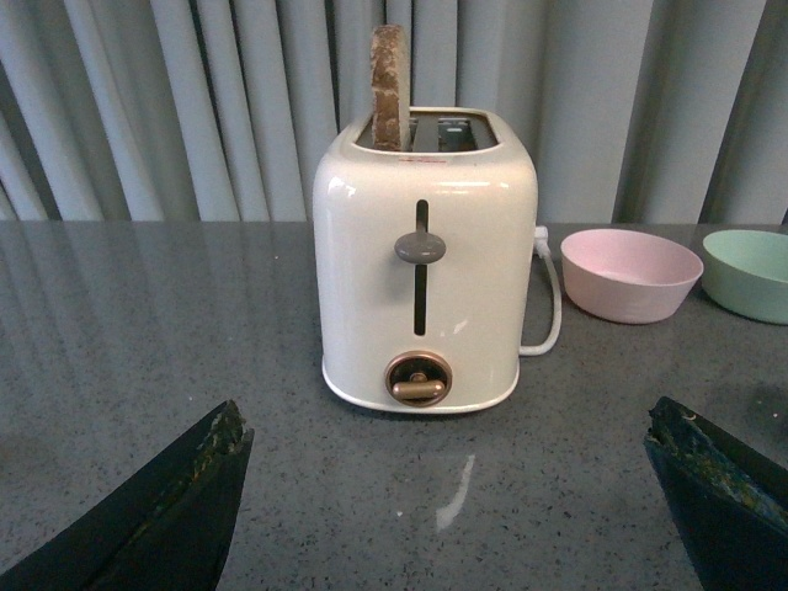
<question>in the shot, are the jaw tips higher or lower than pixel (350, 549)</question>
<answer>higher</answer>
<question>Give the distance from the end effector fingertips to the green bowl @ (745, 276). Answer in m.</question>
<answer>0.415 m</answer>
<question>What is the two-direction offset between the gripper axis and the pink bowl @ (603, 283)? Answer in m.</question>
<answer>0.162 m to the right; 0.116 m down</answer>
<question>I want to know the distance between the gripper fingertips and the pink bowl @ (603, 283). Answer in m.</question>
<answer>0.338 m</answer>
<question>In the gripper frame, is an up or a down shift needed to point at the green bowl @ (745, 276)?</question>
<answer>down</answer>
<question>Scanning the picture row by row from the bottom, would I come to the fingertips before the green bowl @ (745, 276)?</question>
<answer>yes</answer>
